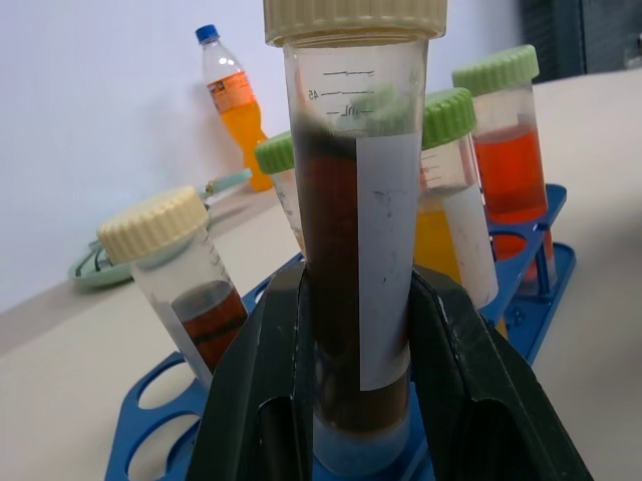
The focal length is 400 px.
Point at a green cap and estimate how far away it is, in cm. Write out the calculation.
Position in the image: (507, 69)
Endpoints: (453, 84), (537, 61)
Apparent span = √((537 − 453)² + (84 − 61)²) = 87 px
True span ≈ 3.6 cm
Distance from the camera = focal length × true span / apparent span = 400 × 3.6 / 87 = 16.6 cm
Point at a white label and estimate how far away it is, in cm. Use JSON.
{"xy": [386, 159], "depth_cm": 7.1}
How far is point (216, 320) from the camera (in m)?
0.153
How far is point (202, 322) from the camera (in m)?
0.150
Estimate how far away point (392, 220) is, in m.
0.075
